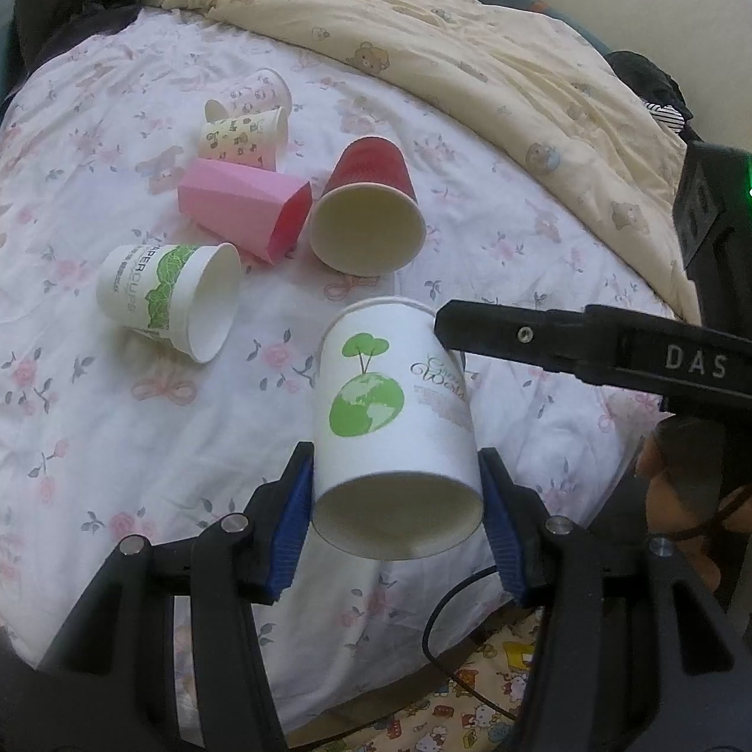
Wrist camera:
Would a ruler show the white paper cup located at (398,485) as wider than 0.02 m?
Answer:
Yep
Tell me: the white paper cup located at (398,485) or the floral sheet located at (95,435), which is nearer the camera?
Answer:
The nearer one is the white paper cup.
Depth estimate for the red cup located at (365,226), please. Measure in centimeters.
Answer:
25.1 cm or so.
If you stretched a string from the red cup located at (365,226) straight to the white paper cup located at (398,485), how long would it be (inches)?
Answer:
~8.1 in
